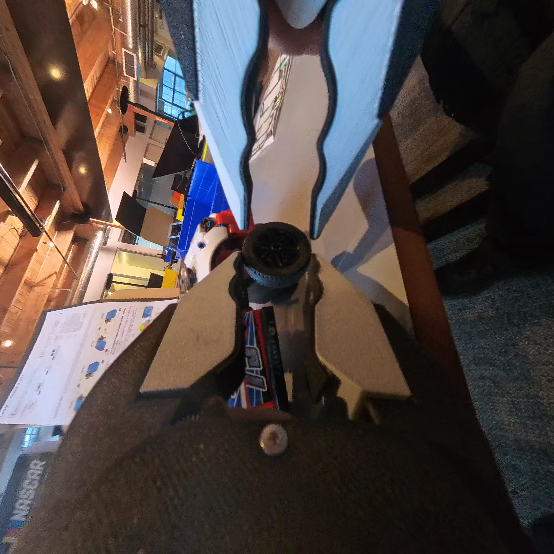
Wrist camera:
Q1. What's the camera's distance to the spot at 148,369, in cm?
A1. About 6.8 cm

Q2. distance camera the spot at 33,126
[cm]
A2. About 397.3 cm

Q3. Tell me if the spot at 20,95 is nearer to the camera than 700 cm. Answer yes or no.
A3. Yes

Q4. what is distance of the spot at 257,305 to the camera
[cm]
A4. About 29.5 cm

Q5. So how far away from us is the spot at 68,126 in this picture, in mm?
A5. About 4053 mm

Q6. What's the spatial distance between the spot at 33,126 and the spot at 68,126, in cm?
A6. About 52.5 cm

